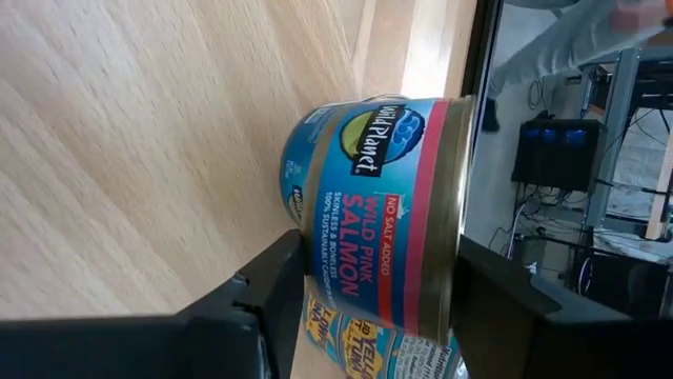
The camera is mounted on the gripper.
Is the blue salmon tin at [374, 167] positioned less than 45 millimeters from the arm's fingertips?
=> yes
